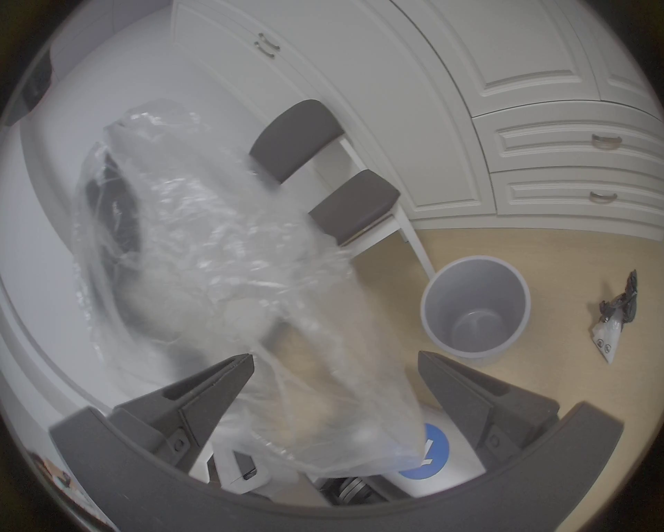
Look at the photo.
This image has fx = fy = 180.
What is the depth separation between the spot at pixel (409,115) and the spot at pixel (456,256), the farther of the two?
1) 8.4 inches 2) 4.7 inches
1
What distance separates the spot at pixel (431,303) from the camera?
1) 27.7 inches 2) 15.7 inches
2
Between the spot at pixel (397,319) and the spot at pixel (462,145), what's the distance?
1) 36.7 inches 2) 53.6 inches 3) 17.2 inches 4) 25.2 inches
4
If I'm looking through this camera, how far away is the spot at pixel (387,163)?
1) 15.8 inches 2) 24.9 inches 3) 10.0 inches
2
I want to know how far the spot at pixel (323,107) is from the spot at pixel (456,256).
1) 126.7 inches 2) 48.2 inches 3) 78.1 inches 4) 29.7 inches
4
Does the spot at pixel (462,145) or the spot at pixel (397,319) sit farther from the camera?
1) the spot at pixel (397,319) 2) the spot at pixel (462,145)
1
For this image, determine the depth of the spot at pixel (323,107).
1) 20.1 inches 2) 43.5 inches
1
